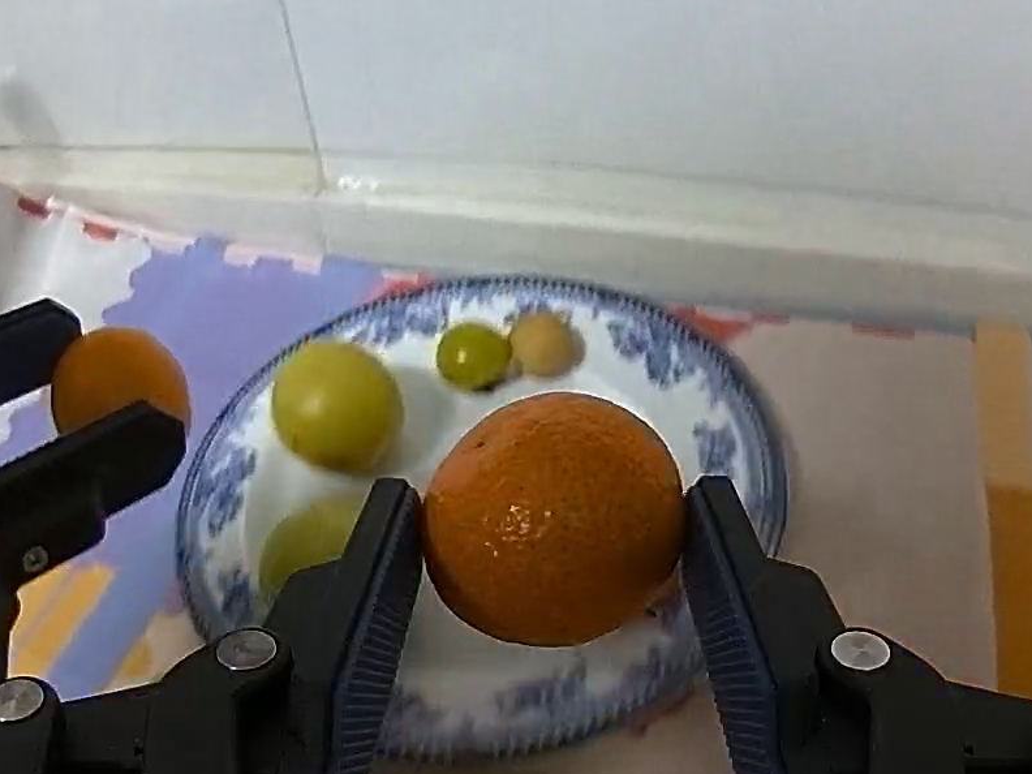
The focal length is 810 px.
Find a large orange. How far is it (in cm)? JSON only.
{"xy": [557, 504], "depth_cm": 10.3}
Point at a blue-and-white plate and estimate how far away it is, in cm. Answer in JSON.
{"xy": [471, 699], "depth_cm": 21.2}
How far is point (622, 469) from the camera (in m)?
0.107
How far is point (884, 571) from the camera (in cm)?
24.0
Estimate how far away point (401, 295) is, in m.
0.360
